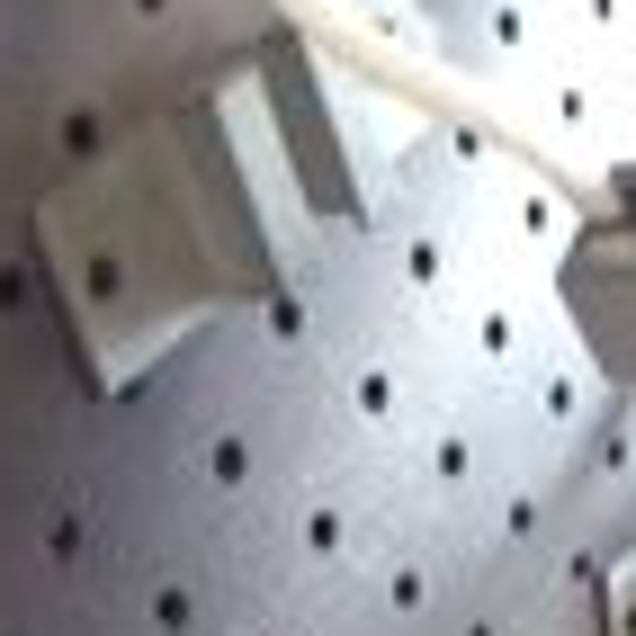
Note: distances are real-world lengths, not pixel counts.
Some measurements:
the point at (291, 353) / the point at (434, 461) distance ... 0.040 m
the point at (76, 273) / the point at (156, 631) distance ... 0.053 m
the point at (470, 425) / the point at (219, 497) distance ... 0.062 m
sensor-to-point at (219, 497) distance ... 0.180 m
the point at (434, 461) distance from lens ... 0.205 m
camera range to the point at (156, 631) ... 0.174 m
the point at (470, 425) camera depth ... 0.210 m
camera range to the point at (631, 120) ... 0.235 m
